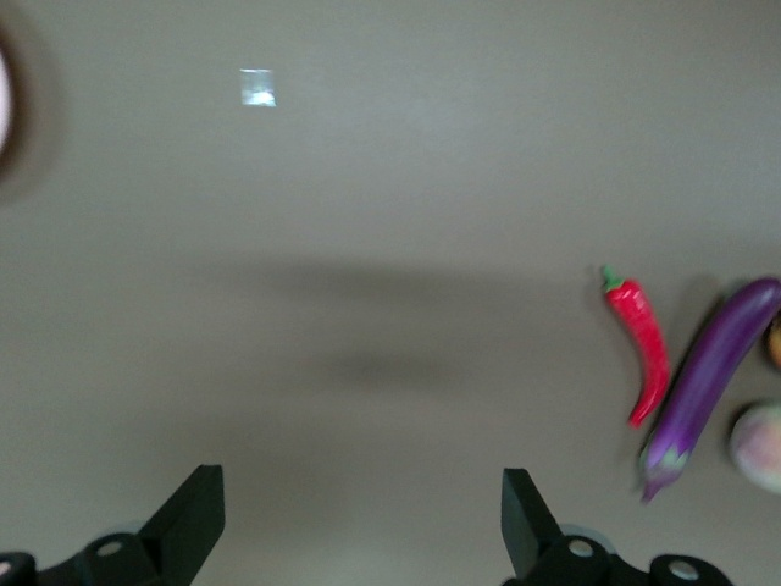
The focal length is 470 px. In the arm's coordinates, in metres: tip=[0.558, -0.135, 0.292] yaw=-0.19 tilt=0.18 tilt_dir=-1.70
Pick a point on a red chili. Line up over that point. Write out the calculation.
Red chili: at (627, 299)
Where the gripper would land: (379, 281)
Error right in the image: about 0.231 m
Error up in the image: about -0.018 m
Image right, in the arm's axes = (cos(yaw), sin(yaw)) = (cos(-0.19), sin(-0.19)) = (0.982, -0.189)
Image up, in the arm's axes = (-sin(yaw), cos(yaw)) = (0.189, 0.982)
Move = error right * image right + error up * image up = 0.231 * (0.982, -0.189) + (-0.018) * (0.189, 0.982) = (0.223, -0.061) m
New position = tip + move = (0.558, -0.135) + (0.223, -0.061) = (0.781, -0.196) m
Length of the move = sqrt(0.223^2 + (-0.061)^2) = 0.231 m
Lined up to begin with (within 0.02 m)? 0.231 >= 0.02, so no
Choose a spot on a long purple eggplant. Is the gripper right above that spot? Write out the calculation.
Long purple eggplant: at (745, 316)
Where the gripper would land: (379, 281)
Error right in the image: about 0.329 m
Error up in the image: about -0.030 m
Image right, in the arm's axes = (cos(yaw), sin(yaw)) = (cos(-0.19), sin(-0.19)) = (0.982, -0.189)
Image up, in the arm's axes = (-sin(yaw), cos(yaw)) = (0.189, 0.982)
Move = error right * image right + error up * image up = 0.329 * (0.982, -0.189) + (-0.030) * (0.189, 0.982) = (0.317, -0.092) m
New position = tip + move = (0.558, -0.135) + (0.317, -0.092) = (0.875, -0.227) m
Length of the move = sqrt(0.317^2 + (-0.092)^2) = 0.330 m
Lined up (within 0.02 m)? 0.330 >= 0.02, so no
